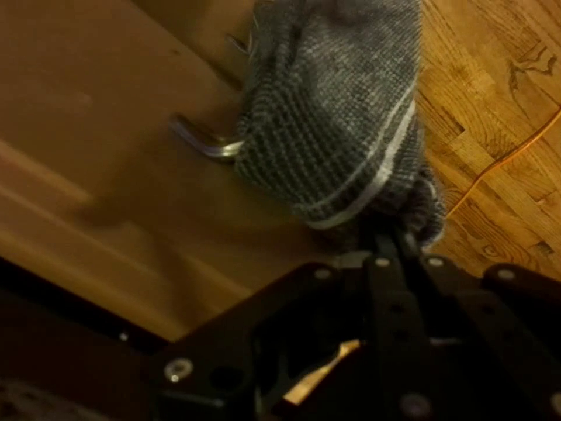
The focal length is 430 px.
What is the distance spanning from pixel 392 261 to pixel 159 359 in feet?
0.23

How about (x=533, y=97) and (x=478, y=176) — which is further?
(x=478, y=176)

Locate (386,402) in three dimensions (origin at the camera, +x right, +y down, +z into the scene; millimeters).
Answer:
(17, 31, 68)

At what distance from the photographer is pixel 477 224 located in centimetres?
116.9

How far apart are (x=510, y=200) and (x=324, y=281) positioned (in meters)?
1.17

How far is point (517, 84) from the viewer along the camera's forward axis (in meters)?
0.93

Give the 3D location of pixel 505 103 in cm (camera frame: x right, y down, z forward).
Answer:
(51.7, -24.6, 95.4)

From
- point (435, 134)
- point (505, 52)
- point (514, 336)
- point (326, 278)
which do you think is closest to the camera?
point (514, 336)

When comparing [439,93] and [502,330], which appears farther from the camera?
[439,93]

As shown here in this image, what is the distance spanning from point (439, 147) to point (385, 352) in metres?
1.05

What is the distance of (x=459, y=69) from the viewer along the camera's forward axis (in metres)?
0.92

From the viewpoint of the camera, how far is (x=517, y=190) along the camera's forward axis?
1.09 metres

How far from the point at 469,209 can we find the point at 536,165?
0.20 m

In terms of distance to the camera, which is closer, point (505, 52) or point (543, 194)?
point (505, 52)

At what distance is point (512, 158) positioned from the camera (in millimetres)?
1035

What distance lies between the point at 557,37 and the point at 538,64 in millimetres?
59

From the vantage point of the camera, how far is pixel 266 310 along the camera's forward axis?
103 millimetres

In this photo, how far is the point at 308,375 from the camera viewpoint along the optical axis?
0.377 ft

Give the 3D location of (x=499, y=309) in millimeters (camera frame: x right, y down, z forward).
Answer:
(50, 23, 94)

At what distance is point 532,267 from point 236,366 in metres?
1.40

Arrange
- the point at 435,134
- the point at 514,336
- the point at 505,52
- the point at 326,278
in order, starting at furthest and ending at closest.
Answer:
the point at 435,134, the point at 505,52, the point at 326,278, the point at 514,336

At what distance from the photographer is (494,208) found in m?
1.13

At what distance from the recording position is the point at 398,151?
16.3cm
